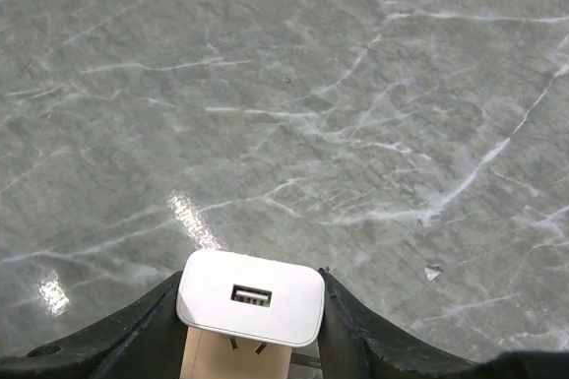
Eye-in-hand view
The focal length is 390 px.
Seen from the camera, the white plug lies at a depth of 12 centimeters.
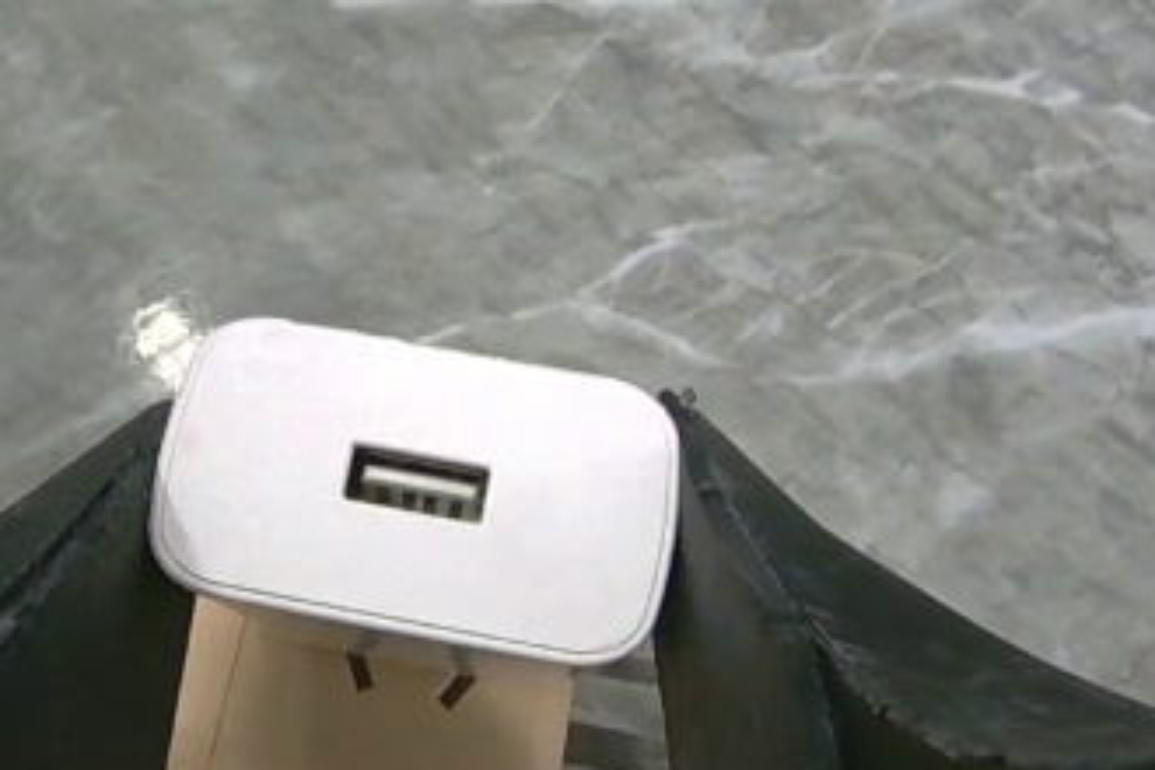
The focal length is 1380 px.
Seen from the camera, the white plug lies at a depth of 12 centimeters.
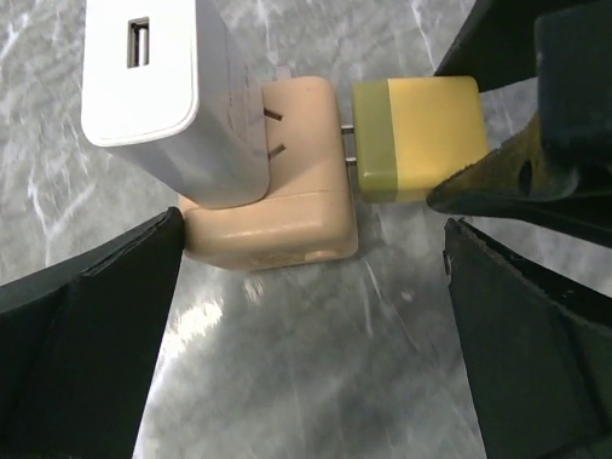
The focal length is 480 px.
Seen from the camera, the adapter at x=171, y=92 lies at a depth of 10 centimeters.
